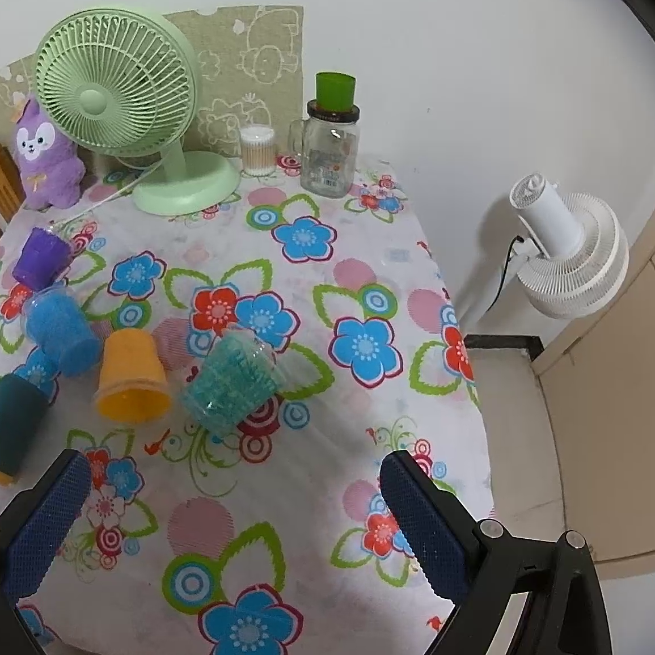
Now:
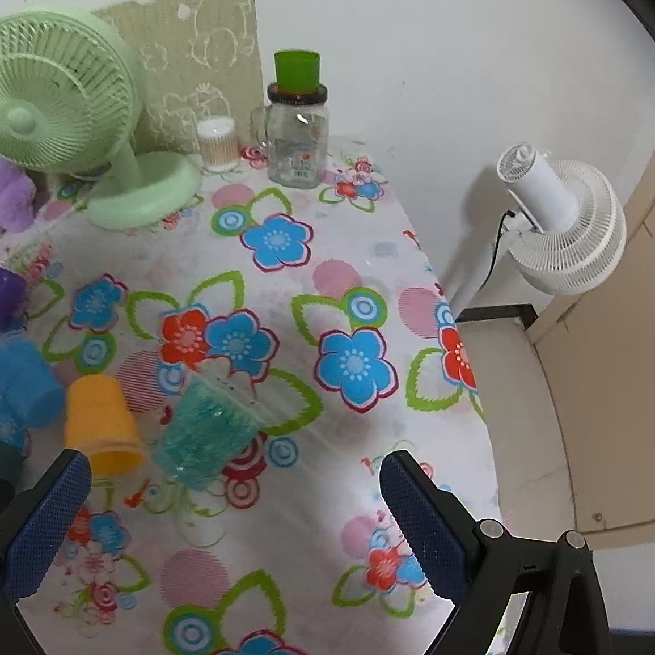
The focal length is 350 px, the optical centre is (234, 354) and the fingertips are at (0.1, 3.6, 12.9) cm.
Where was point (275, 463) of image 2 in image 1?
[288, 424]
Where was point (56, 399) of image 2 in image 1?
[91, 350]
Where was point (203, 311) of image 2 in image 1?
[234, 290]
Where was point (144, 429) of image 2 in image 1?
[171, 384]
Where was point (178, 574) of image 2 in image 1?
[186, 522]
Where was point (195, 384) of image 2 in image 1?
[225, 340]
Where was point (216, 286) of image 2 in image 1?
[247, 270]
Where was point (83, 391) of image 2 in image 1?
[119, 340]
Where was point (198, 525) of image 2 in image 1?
[211, 474]
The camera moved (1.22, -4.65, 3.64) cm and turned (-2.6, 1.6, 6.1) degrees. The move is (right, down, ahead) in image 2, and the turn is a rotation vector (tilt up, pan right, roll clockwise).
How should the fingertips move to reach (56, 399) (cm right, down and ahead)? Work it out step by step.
Match in image 1: (91, 350)
Lens distortion: too large to triangulate
Depth by eye ≈ 30.4 cm
Right of the camera ≈ -17.1 cm
Down from the camera ≈ 4.4 cm
From the fingertips = (right, down, depth) − fingertips = (-17.1, 4.4, 30.4) − (0.1, 3.6, 12.9) = (-17.2, 0.8, 17.5) cm
Between the fingers? no
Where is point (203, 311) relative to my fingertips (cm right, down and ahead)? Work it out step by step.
Match in image 1: (234, 290)
Lens distortion: small
With the camera's turn undone = (234, 290) rotated by (2.6, -1.6, -6.1) degrees = (216, 274)
Parallax in y = 274 − 311 = -37 px
Pixels from centre = 274 − 354 = -80 px
Depth = (focal length × move down − pixels from centre × move ahead) ÷ parallax = (350 × (-4.65) − (-80) × 3.64) ÷ (-37) = (-1627.5 − (-291.2)) ÷ (-37) = -1336.3 ÷ (-37) = 36.1 cm
Right of the camera = (x − centre x) × depth ÷ focal length = (203 − 234) × 36.1 ÷ 350 = -3.2 cm
Down from the camera = (y − centre y) × depth ÷ focal length = (311 − 354) × 36.1 ÷ 350 = -4.4 cm
From the fingertips = (right, down, depth) − fingertips = (-3.2, -4.4, 36.1) − (0.1, 3.6, 12.9) = (-3.3, -8.0, 23.2) cm
Between the fingers? no
